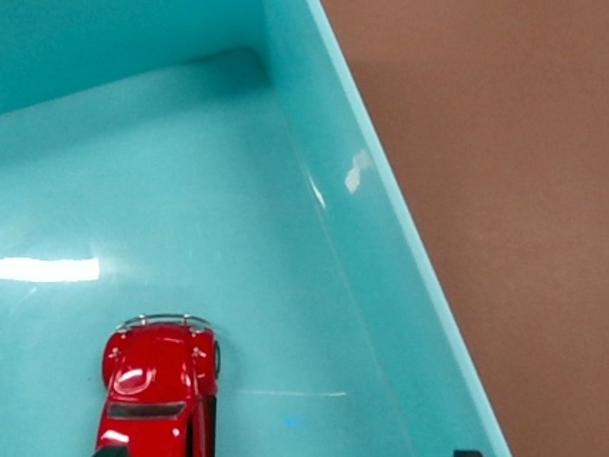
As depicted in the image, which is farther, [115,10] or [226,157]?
[226,157]

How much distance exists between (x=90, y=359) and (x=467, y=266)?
18.1 cm

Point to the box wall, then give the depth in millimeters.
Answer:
(357, 232), 221 millimeters

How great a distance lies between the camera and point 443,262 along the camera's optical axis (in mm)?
266

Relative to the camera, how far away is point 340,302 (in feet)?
0.838

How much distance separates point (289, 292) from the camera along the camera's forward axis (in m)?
0.257

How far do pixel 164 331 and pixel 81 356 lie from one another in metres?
0.047

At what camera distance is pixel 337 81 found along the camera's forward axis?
0.580ft

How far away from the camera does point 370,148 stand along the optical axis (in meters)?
0.167

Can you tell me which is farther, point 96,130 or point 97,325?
point 96,130

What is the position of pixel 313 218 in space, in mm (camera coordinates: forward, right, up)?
(268, 5, 5)

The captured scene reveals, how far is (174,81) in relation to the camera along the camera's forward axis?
0.290 metres

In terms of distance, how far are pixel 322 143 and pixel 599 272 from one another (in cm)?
15.4

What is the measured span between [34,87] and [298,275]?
0.157 metres

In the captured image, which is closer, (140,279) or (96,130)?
(140,279)

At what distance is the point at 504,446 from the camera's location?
5.65 inches

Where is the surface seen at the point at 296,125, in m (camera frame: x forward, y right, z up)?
(0.275, -0.003, 0.050)

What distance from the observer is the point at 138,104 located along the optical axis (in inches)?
11.26

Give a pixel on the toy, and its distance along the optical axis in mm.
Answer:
(160, 452), 205 mm
